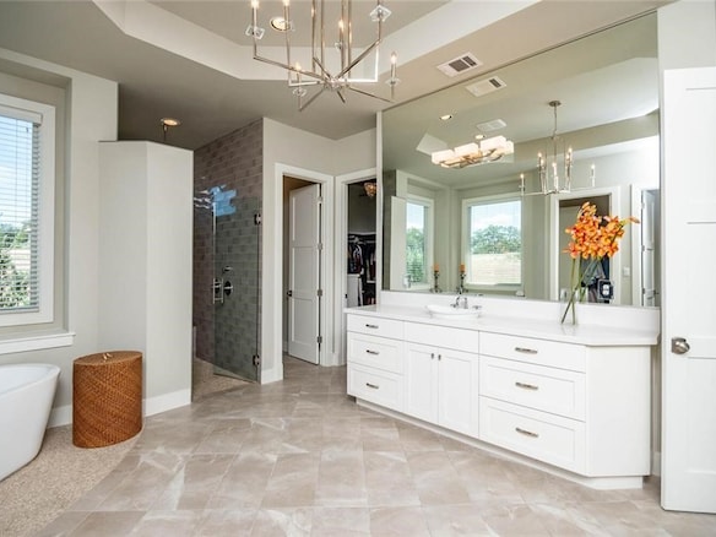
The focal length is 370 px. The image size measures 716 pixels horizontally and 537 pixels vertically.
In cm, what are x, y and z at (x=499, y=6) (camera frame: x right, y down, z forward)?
(87, -160, 228)

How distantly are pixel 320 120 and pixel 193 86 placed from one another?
4.16 ft

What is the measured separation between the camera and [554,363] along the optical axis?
2.15 meters

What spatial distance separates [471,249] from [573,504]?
5.81 ft

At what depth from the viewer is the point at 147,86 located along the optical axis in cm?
331

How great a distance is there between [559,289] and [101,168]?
12.1 ft

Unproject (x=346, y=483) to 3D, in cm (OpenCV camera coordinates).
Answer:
(-7, 122, 213)

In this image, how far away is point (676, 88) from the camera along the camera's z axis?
1.91 metres

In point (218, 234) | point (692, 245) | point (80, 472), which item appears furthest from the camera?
point (218, 234)

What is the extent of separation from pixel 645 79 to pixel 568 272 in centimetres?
124

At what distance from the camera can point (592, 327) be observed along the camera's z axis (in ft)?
7.59

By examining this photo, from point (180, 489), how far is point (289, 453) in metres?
0.67

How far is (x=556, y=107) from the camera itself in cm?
258

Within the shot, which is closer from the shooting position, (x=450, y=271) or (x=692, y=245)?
(x=692, y=245)

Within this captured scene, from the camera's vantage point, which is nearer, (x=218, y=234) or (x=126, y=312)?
(x=126, y=312)

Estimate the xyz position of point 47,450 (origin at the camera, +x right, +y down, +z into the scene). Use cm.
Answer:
(-209, 123, 253)

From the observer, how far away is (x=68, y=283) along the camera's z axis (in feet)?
9.78

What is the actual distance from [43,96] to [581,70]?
4.03 meters

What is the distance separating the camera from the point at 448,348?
2635 mm

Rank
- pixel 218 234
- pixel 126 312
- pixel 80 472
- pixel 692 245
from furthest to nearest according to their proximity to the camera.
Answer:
pixel 218 234 > pixel 126 312 > pixel 80 472 > pixel 692 245

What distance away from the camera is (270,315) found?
158 inches

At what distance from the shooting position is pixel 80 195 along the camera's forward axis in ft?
9.89

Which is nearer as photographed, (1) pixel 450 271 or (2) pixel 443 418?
(2) pixel 443 418
